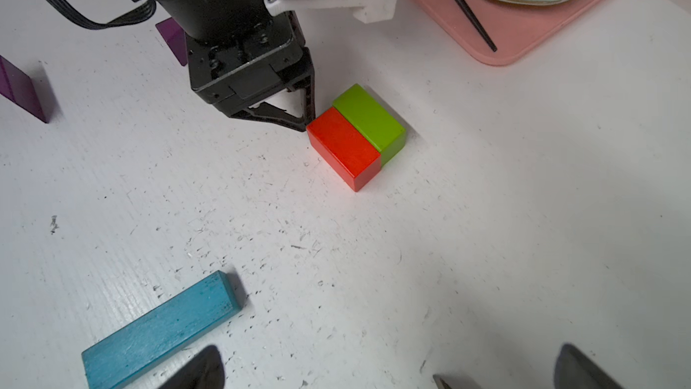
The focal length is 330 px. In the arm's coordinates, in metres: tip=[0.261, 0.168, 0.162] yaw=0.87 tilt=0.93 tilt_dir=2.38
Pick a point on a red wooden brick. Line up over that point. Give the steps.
Red wooden brick: pixel (341, 145)
Where the gripper would land: (373, 357)
Error right in the picture ≈ -0.031 m
Error up in the picture ≈ 0.139 m
Picture right, in the arm's axes = (cos(yaw), sin(yaw)) = (cos(0.87), sin(0.87)) = (0.645, 0.764)
Picture up, in the arm's axes = (-sin(yaw), cos(yaw)) = (-0.764, 0.645)
Move = error right · picture right + error up · picture up = -0.031 · (0.645, 0.764) + 0.139 · (-0.764, 0.645) = (-0.126, 0.066) m
New position = tip + move = (0.261, 0.168) + (-0.126, 0.066) = (0.135, 0.234) m
Length of the move = √((-0.126)² + 0.066²) = 0.142 m
Already lined up (within 0.02 m)? 0.142 ≥ 0.02, so no
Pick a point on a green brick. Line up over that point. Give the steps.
Green brick: pixel (354, 104)
Where the gripper would land: (373, 357)
Error right in the picture ≈ -0.021 m
Error up in the picture ≈ 0.176 m
Picture right, in the arm's axes = (cos(yaw), sin(yaw)) = (cos(0.87), sin(0.87)) = (0.645, 0.764)
Picture up, in the arm's axes = (-sin(yaw), cos(yaw)) = (-0.764, 0.645)
Move = error right · picture right + error up · picture up = -0.021 · (0.645, 0.764) + 0.176 · (-0.764, 0.645) = (-0.148, 0.097) m
New position = tip + move = (0.261, 0.168) + (-0.148, 0.097) = (0.113, 0.265) m
Length of the move = √((-0.148)² + 0.097²) = 0.177 m
Already lined up (within 0.02 m)? 0.177 ≥ 0.02, so no
